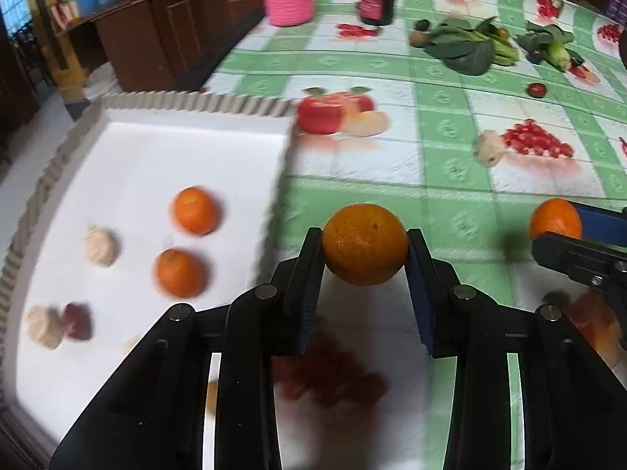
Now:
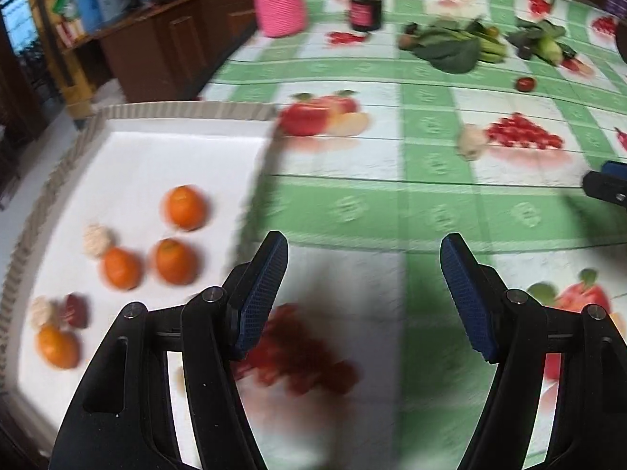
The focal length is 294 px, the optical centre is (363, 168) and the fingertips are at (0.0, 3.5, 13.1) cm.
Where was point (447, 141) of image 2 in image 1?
[465, 146]
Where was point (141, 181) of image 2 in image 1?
[144, 179]
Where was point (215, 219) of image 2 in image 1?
[227, 223]
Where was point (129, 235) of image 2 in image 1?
[133, 240]
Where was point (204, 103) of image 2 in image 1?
[214, 95]
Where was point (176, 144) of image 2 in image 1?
[182, 139]
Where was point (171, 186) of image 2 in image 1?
[179, 187]
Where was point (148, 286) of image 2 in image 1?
[154, 297]
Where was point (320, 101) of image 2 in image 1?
[334, 97]
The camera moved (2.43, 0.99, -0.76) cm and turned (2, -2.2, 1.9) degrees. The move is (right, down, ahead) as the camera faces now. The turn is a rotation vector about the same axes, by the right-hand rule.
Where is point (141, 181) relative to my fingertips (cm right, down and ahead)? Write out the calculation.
Match in image 1: (144, 179)
Lens distortion: too large to triangulate
Depth by eye ≈ 20.8 cm
Right of the camera ≈ -19.9 cm
Down from the camera ≈ 1.2 cm
Offset = (right, down, depth) - fingertips = (-19.9, 1.2, 20.8) - (0.0, 3.5, 13.1) = (-19.9, -2.3, 7.7) cm
Between the fingers? no
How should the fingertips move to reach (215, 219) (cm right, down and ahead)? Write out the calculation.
Match in image 1: (227, 223)
Lens distortion: too large to triangulate
Depth by eye ≈ 19.3 cm
Right of the camera ≈ -10.8 cm
Down from the camera ≈ 3.7 cm
Offset = (right, down, depth) - fingertips = (-10.8, 3.7, 19.3) - (0.0, 3.5, 13.1) = (-10.8, 0.2, 6.2) cm
Between the fingers? no
